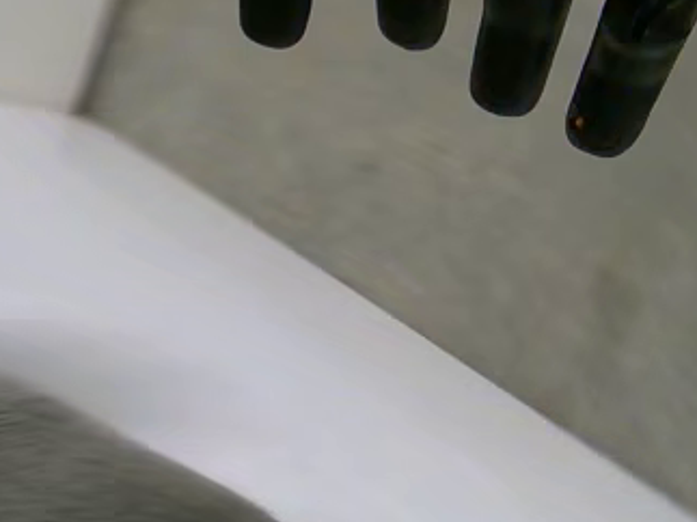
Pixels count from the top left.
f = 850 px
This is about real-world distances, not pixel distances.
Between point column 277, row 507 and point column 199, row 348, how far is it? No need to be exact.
Just about 15 cm.
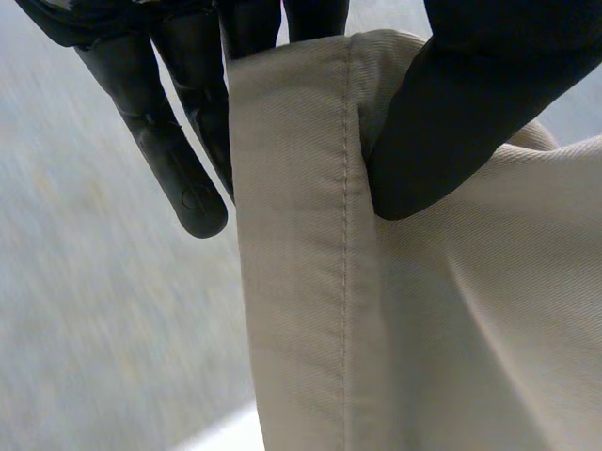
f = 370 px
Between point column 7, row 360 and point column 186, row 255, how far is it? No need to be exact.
Just about 27 cm.
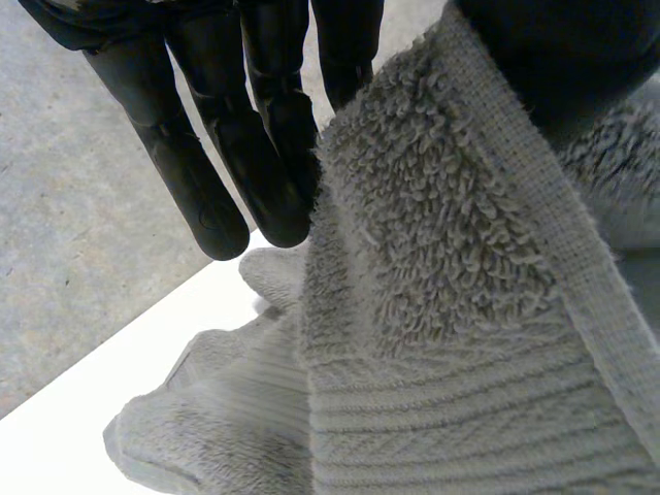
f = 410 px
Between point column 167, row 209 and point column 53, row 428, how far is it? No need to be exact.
Just about 33 cm.
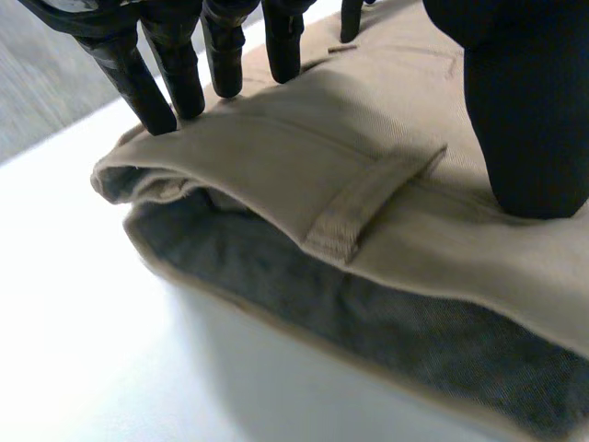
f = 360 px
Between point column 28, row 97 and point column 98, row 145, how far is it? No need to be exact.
Just about 24 cm.
